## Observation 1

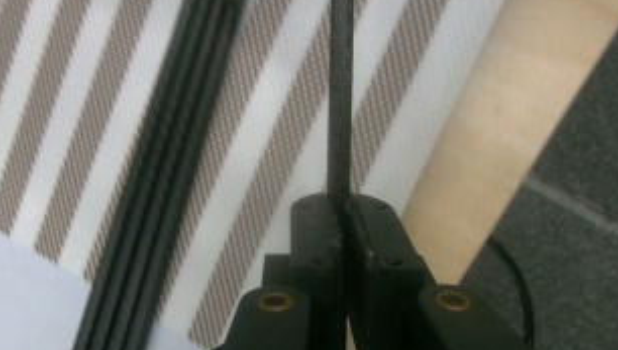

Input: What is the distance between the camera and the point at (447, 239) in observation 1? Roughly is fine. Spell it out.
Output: One hundred fifty-five millimetres.
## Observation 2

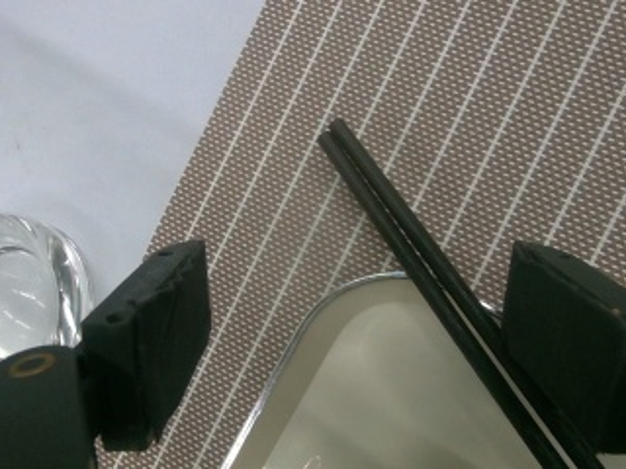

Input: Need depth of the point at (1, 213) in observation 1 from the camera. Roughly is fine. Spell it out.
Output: One hundred sixty-three millimetres.
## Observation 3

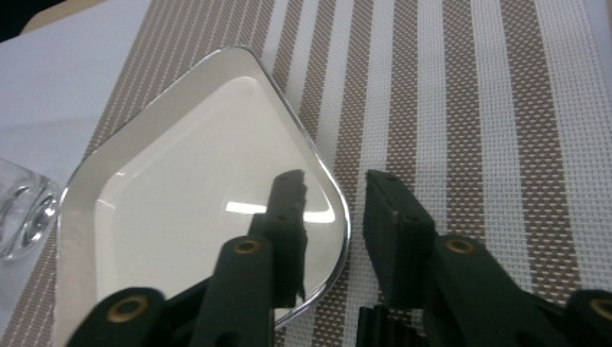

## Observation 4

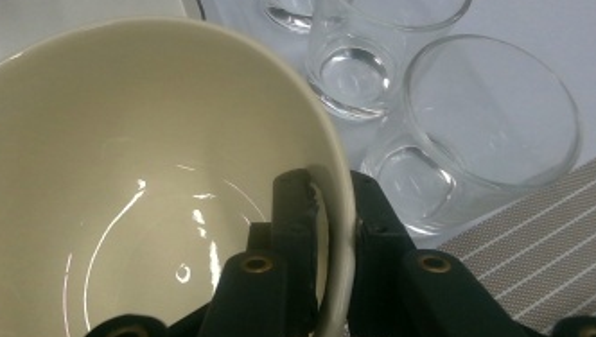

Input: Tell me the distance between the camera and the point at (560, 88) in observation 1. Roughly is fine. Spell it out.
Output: One hundred forty-nine millimetres.
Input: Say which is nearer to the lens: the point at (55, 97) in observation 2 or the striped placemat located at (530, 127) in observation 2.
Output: The striped placemat located at (530, 127) in observation 2.
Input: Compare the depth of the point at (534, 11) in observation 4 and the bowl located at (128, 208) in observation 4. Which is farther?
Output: The point at (534, 11) in observation 4.
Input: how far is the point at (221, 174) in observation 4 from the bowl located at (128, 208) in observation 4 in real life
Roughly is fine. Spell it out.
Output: Forty-two millimetres.
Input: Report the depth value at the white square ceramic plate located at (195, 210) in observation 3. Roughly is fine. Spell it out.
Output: One hundred sixty-three millimetres.
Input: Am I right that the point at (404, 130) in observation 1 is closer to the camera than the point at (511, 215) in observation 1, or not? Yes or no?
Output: Yes.
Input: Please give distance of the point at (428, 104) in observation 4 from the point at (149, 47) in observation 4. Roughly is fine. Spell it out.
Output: One hundred fifty millimetres.
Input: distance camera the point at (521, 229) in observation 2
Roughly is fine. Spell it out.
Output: One hundred twenty-two millimetres.
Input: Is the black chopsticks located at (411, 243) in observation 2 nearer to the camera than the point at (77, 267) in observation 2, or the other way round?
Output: The black chopsticks located at (411, 243) in observation 2.
